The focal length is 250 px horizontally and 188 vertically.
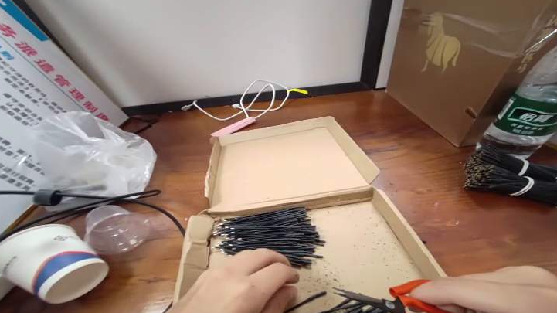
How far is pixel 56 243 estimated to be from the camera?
0.792 feet

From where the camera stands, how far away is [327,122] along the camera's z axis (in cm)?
44.8

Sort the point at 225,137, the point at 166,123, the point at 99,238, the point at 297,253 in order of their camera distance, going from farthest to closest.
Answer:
the point at 166,123 > the point at 225,137 > the point at 99,238 > the point at 297,253

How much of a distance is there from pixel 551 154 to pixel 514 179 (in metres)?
0.205

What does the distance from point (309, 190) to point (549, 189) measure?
0.889ft

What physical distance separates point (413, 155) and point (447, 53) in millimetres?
210

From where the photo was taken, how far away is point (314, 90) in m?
0.643

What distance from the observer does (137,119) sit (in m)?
0.646

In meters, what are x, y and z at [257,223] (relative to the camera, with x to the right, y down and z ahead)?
(-0.024, 0.102, 0.277)

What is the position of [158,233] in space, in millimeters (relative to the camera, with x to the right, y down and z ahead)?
(-149, 128, 299)

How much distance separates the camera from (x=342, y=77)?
62.7 centimetres

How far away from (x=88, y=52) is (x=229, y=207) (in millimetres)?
579

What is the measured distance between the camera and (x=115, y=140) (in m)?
0.369

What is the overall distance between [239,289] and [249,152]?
0.300 meters

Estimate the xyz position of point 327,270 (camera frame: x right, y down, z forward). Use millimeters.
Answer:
(48, 148, 229)

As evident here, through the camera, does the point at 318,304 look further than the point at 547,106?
No

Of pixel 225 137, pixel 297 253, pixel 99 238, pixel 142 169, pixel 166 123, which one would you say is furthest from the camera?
pixel 166 123

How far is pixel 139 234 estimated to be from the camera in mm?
295

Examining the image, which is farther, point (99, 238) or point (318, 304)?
point (99, 238)

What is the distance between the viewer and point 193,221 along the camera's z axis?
0.902 ft

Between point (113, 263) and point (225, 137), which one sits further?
point (225, 137)

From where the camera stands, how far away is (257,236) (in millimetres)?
260

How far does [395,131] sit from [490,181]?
0.203 metres
